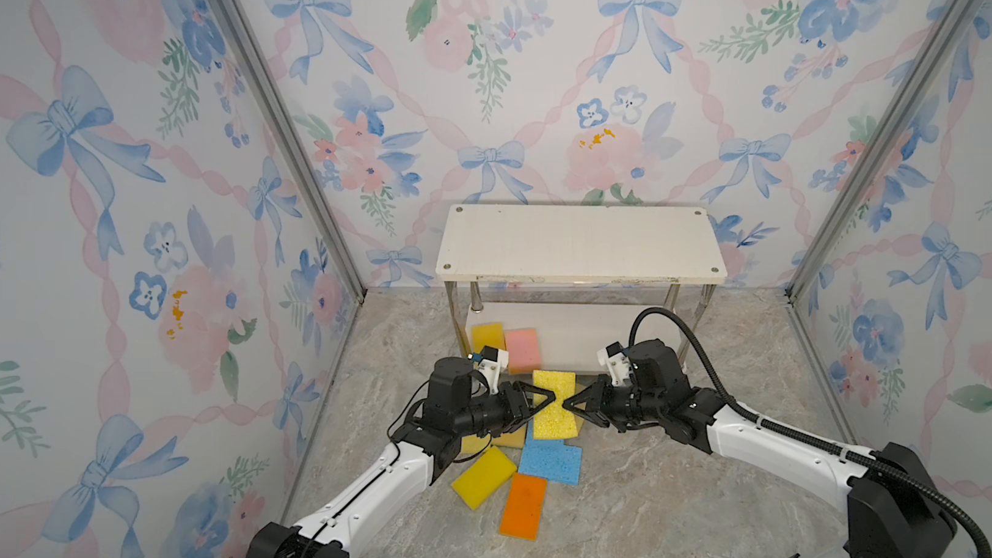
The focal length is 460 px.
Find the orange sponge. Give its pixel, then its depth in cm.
(522, 516), 85.5 cm
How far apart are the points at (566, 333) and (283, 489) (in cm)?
67.8
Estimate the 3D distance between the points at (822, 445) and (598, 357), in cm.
38.0
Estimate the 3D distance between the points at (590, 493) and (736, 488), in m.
0.29
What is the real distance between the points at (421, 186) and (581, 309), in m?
0.46
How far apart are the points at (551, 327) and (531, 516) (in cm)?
41.7
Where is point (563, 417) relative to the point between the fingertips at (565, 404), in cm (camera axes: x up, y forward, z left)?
-1.9, -1.6, 0.4
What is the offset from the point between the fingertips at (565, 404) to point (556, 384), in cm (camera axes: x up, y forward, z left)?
3.6, 1.1, 1.5
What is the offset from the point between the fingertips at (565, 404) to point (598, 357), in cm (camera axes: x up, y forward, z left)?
8.5, -0.3, -5.9
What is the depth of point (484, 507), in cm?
87.2
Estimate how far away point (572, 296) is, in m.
1.23
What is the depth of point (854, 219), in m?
1.04
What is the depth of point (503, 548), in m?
0.83
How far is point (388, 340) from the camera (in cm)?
113.0
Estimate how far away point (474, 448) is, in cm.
72.9
